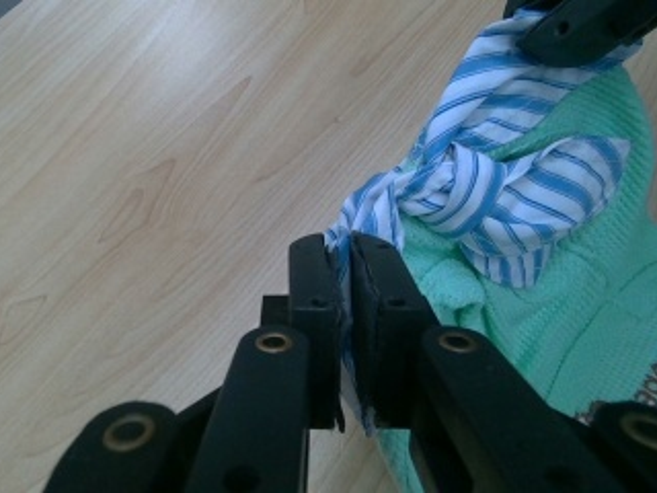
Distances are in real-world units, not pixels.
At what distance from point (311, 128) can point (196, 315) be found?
122 millimetres

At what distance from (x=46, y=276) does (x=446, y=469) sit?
0.740 feet

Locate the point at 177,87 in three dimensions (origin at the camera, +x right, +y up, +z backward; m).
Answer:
(-0.093, 0.098, -0.267)

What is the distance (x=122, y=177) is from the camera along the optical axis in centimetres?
24.2

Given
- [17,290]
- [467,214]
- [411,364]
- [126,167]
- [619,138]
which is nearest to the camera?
[411,364]

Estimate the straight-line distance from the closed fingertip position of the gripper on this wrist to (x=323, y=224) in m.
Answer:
0.119

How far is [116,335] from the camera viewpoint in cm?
20.7

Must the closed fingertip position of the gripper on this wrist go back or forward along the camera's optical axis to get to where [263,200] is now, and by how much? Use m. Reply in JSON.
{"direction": "forward", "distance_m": 0.122}

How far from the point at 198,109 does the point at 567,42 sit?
201 millimetres

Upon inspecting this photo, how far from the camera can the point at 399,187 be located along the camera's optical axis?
0.333ft

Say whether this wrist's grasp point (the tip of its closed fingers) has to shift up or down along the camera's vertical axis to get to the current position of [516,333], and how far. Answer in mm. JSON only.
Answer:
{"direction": "down", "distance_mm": 29}

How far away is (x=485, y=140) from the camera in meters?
0.121

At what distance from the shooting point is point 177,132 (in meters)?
0.254

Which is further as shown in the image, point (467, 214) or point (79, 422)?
point (79, 422)

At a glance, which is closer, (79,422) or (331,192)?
(79,422)

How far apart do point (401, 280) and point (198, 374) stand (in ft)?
0.496

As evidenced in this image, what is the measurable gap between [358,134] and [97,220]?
15.1 centimetres

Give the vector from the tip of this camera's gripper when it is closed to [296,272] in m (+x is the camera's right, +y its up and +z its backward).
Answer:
(-0.006, 0.003, 0.027)

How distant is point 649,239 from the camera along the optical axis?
8.76 inches

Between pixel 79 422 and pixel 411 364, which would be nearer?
pixel 411 364

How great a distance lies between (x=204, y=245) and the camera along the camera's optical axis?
0.226m

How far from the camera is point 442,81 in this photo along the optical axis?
0.267m

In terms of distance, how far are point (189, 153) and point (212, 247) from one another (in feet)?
0.202

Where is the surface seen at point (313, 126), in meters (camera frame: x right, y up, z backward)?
(-0.009, 0.069, -0.255)

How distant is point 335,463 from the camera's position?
18.7 centimetres

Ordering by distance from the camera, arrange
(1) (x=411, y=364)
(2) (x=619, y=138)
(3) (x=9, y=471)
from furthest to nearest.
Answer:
(3) (x=9, y=471) → (2) (x=619, y=138) → (1) (x=411, y=364)

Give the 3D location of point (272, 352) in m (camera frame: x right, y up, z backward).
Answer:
(-0.009, -0.016, -0.068)
